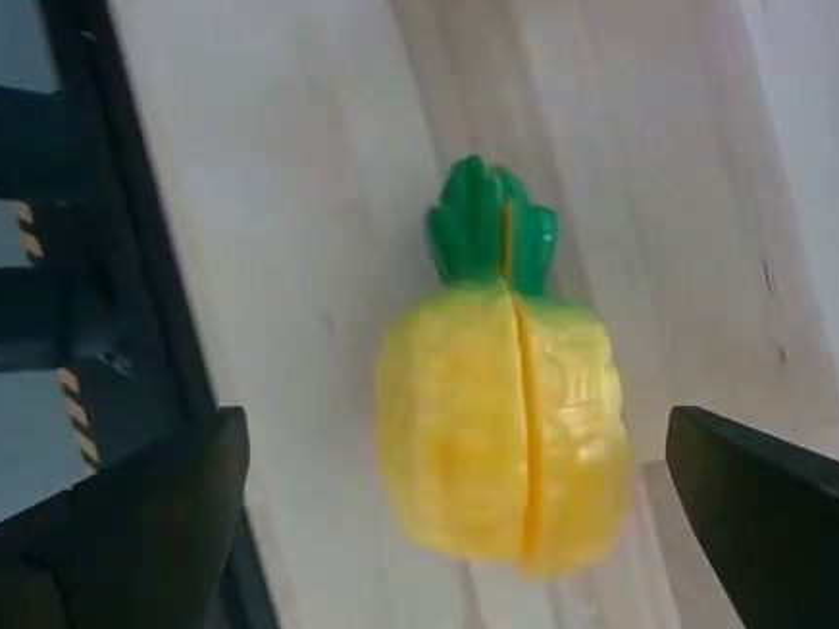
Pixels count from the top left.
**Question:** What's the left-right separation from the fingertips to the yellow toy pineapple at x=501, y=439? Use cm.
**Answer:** right by 0.4 cm

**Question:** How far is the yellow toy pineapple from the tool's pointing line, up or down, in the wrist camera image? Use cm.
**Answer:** down by 0.3 cm

